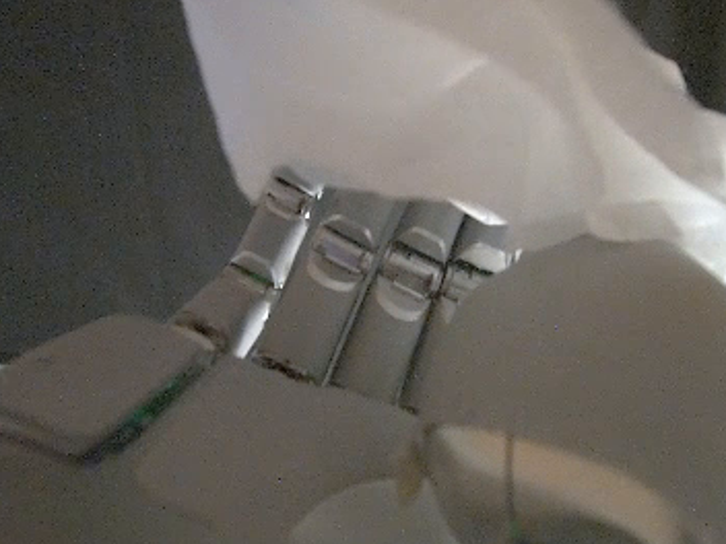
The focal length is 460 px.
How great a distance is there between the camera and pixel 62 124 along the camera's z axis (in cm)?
58.2

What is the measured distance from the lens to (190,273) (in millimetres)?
699

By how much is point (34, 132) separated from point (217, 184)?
0.218 metres

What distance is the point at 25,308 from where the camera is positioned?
0.746 m

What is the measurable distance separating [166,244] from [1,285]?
27.2 centimetres

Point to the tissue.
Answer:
(444, 71)

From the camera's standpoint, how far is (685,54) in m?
0.534

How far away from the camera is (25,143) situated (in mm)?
597

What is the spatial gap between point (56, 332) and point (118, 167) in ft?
1.073

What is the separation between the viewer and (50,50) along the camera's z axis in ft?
1.756

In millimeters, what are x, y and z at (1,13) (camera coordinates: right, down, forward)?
(-381, -253, 516)

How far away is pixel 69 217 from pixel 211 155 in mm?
227

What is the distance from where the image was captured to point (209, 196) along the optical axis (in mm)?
629

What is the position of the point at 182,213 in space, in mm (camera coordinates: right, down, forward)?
(-244, -74, 644)

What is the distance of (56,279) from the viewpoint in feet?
2.337
